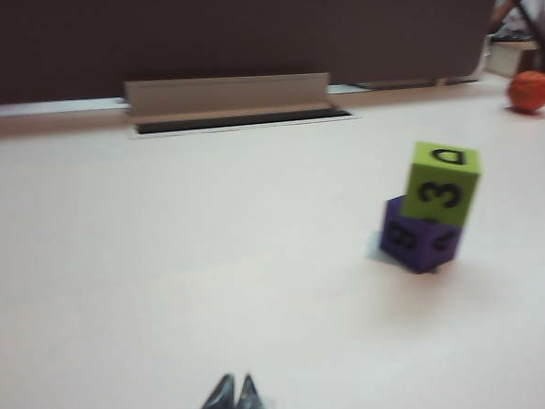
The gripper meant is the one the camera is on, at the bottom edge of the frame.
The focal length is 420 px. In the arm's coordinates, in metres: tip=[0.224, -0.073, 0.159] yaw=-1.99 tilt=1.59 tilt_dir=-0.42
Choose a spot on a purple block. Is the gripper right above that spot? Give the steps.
Purple block: at (418, 238)
Where the gripper would land: below the picture
Error right in the picture ≈ 0.126 m
Error up in the picture ≈ 0.242 m
Picture right, in the arm's axes = (cos(yaw), sin(yaw)) = (cos(-1.99), sin(-1.99)) = (-0.407, -0.913)
Picture up, in the arm's axes = (-sin(yaw), cos(yaw)) = (0.913, -0.407)
Move = error right · picture right + error up · picture up = 0.126 · (-0.407, -0.913) + 0.242 · (0.913, -0.407) = (0.170, -0.214) m
Target = tip + move = (0.224, -0.073) + (0.170, -0.214) = (0.394, -0.287) m
Distance to move = √(0.170² + (-0.214)²) = 0.273 m
Lined up (within 0.02 m)? 0.273 ≥ 0.02, so no
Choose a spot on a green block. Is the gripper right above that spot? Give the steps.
Green block: at (440, 183)
Where the gripper would land: below the picture
Error right in the picture ≈ 0.134 m
Error up in the picture ≈ 0.240 m
Picture right, in the arm's axes = (cos(yaw), sin(yaw)) = (cos(-1.99), sin(-1.99)) = (-0.407, -0.913)
Picture up, in the arm's axes = (-sin(yaw), cos(yaw)) = (0.913, -0.407)
Move = error right · picture right + error up · picture up = 0.134 · (-0.407, -0.913) + 0.240 · (0.913, -0.407) = (0.165, -0.220) m
Target = tip + move = (0.224, -0.073) + (0.165, -0.220) = (0.389, -0.293) m
Distance to move = √(0.165² + (-0.220)²) = 0.275 m
Lined up (within 0.02 m)? 0.275 ≥ 0.02, so no
